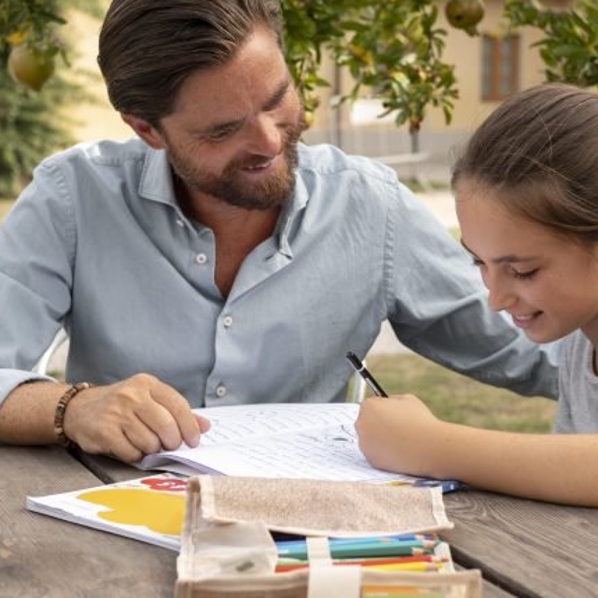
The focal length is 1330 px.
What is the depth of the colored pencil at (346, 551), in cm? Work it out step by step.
Edge pixels: (278, 551), (433, 550)
Actual size parallel to the image plane ≈ 13.9 cm
Apparent size = sqrt((433 - 278)^2 + (551 - 550)^2) = 155 px
Distance = focal length * actual size / apparent size = 1330 * 13.9 / 155 = 119.3 cm
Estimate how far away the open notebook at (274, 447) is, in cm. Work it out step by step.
Edge pixels: (138, 466), (410, 478)
Actual size parallel to the image plane ≈ 34.0 cm
Apparent size = sqrt((410 - 138)^2 + (478 - 466)^2) = 272 px
Distance = focal length * actual size / apparent size = 1330 * 34.0 / 272 = 166.2 cm
